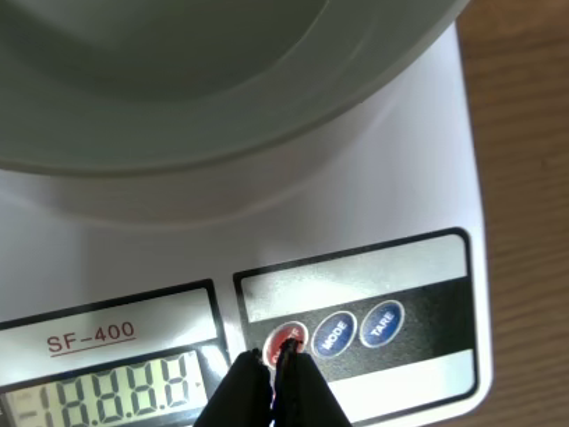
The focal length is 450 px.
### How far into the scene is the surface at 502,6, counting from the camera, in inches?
5.9 in or so.

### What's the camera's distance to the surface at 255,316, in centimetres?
Depth: 12.4 cm.

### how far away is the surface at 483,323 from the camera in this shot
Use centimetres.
13.6 cm, roughly.

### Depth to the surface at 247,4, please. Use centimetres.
I'd say 10.7 cm.

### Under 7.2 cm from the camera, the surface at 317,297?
no

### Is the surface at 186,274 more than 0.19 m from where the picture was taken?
no

